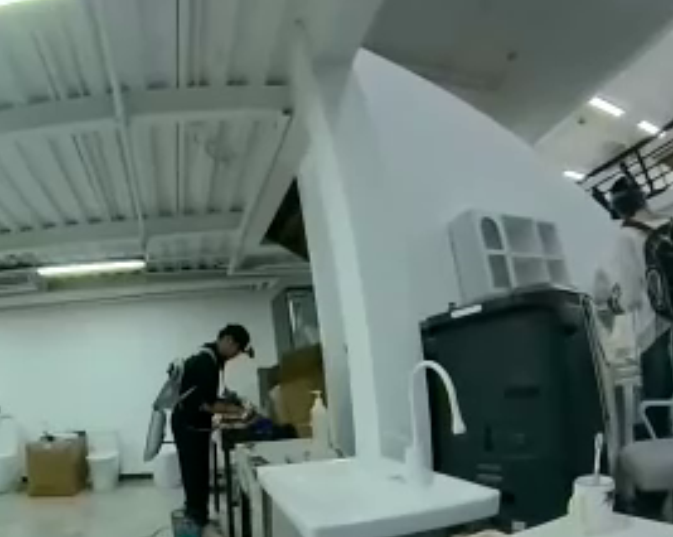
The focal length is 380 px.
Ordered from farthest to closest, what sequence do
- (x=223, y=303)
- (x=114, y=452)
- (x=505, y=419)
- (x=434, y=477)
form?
1. (x=223, y=303)
2. (x=114, y=452)
3. (x=505, y=419)
4. (x=434, y=477)

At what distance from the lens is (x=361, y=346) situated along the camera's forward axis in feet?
5.17

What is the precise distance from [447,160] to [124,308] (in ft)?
12.02

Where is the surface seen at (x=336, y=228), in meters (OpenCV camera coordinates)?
(0.002, -0.177, 1.782)

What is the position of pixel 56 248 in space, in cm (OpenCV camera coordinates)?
(-261.0, -32.7, 305.2)

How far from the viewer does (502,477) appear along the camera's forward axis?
1.27 m

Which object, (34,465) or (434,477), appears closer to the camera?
(434,477)

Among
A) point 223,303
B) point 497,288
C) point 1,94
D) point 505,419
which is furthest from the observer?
point 223,303

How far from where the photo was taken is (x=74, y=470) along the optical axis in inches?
121.10

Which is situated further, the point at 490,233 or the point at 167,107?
the point at 490,233

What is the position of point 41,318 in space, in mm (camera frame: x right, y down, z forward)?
(-3389, 457, 3552)

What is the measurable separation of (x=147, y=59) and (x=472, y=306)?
195.2 cm

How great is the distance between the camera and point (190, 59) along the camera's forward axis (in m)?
1.97

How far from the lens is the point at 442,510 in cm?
77.6

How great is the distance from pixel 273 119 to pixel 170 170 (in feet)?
3.33

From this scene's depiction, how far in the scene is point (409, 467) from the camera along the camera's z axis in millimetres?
1041

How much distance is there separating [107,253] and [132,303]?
0.80 meters

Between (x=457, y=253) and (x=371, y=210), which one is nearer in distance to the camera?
(x=371, y=210)

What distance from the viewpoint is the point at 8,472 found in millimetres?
2800

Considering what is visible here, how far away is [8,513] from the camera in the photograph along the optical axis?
7.000ft

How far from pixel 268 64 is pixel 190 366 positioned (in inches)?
73.71

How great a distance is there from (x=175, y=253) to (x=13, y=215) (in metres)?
1.79

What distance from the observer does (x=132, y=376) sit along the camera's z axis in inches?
150.99
